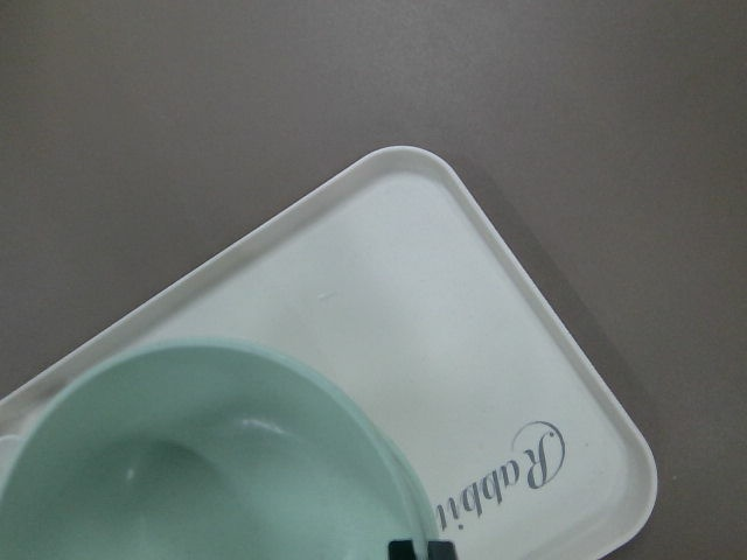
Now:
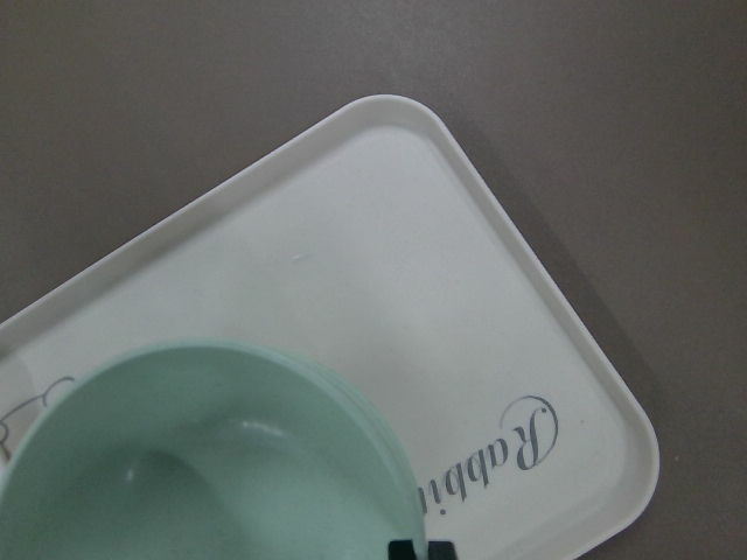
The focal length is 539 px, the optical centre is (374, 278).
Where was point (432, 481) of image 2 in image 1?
[450, 499]
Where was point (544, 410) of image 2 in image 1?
[552, 434]
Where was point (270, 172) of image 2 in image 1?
[297, 218]
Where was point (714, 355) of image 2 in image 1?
[709, 382]
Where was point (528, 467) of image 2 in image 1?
[537, 486]
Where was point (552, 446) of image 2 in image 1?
[560, 467]
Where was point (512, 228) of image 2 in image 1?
[520, 268]
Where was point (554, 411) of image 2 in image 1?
[561, 435]
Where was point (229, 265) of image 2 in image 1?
[262, 303]
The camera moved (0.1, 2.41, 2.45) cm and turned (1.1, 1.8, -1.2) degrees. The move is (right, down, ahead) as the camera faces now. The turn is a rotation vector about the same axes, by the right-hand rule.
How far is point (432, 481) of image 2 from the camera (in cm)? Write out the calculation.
Same point in image 1: (450, 499)
Lens distortion: small
Without the rotation = (450, 499) rotated by (-1.1, -1.8, 1.2) degrees = (429, 512)
Disparity in y = 512 - 481 = 31 px
Pixels from centre = 512 - 278 = 234 px
Depth = (focal length · move down - pixels from centre · move ahead) / disparity = (539 · 2.41 - 234 · 2.45) / 31 = (1298.99 - 573.3) / 31 = 725.69 / 31 = 23.4 cm
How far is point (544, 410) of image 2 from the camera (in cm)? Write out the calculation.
Same point in image 1: (552, 434)
Lens distortion: small
Without the rotation = (552, 434) rotated by (-1.1, -1.8, 1.2) degrees = (531, 447)
Disparity in y = 447 - 410 = 37 px
Pixels from centre = 447 - 278 = 169 px
Depth = (focal length · move down - pixels from centre · move ahead) / disparity = (539 · 2.41 - 169 · 2.45) / 37 = (1298.99 - 414.05) / 37 = 884.94 / 37 = 23.9 cm
